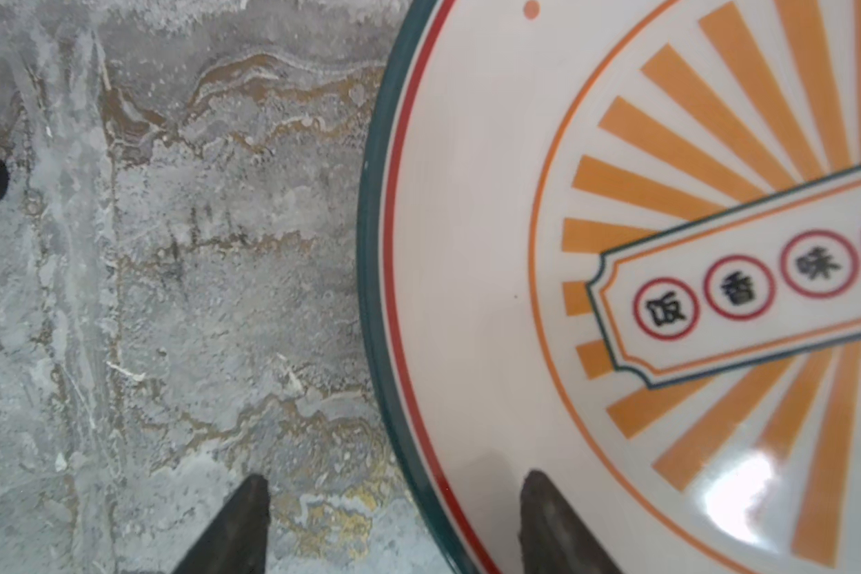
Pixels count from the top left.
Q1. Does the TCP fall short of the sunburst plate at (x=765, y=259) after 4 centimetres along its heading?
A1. no

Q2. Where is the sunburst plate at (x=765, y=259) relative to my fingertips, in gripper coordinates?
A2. The gripper should go 7.7 centimetres right, 4.0 centimetres up and 2.3 centimetres forward.

